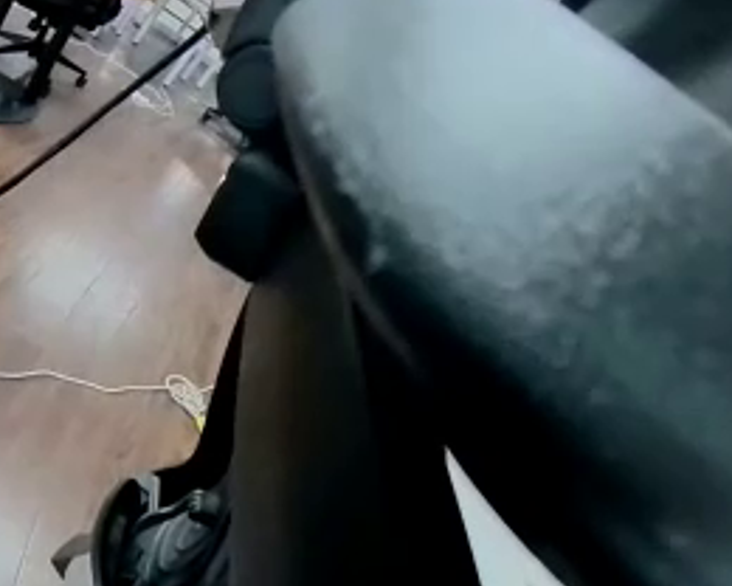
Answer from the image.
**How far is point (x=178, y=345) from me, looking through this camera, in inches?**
61.3 in.

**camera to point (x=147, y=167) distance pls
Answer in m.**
2.339 m.

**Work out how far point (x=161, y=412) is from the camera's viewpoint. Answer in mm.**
1277 mm.

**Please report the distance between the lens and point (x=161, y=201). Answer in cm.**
218.5 cm.

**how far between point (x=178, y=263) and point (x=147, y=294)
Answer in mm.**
318 mm.

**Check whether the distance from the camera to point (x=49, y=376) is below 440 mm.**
No.

